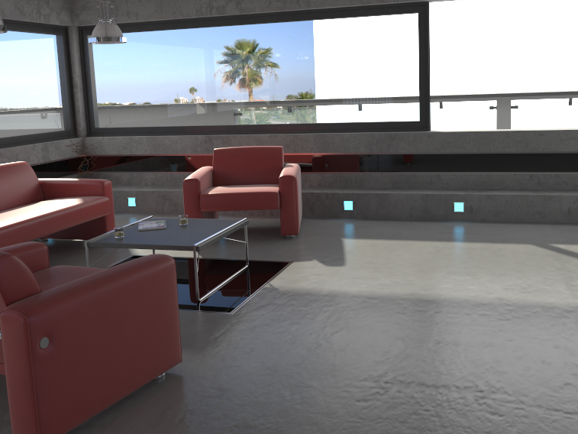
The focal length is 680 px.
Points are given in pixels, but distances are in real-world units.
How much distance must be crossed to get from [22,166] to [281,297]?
140 inches

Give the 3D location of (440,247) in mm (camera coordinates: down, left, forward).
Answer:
(290, -1431, 6366)

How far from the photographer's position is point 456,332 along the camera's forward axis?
4248mm

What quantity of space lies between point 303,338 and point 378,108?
4507 millimetres

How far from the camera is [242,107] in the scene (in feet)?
28.5

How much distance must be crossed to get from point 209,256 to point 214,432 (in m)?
3.35

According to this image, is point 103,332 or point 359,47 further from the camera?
point 359,47

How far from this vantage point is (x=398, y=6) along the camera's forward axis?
778 cm

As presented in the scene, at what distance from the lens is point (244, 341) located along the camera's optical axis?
427cm

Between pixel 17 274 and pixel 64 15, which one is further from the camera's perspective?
pixel 64 15

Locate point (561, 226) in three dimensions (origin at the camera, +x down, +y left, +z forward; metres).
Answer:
(0.10, -2.85, 7.03)

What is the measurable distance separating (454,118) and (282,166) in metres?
3.65

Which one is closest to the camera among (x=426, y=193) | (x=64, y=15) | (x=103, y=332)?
(x=103, y=332)

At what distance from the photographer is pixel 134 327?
3.48 metres

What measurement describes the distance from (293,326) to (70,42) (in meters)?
6.27

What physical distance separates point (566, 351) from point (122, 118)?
697 cm

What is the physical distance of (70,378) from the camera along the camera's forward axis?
10.3ft

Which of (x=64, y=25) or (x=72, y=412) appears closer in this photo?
(x=72, y=412)

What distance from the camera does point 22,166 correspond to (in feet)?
23.2

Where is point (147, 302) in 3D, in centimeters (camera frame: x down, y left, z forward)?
(45, 73, 357)

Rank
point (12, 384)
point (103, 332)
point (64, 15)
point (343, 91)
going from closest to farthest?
point (12, 384), point (103, 332), point (343, 91), point (64, 15)

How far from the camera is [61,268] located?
4.17 m

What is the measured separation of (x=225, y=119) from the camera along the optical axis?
28.9 feet
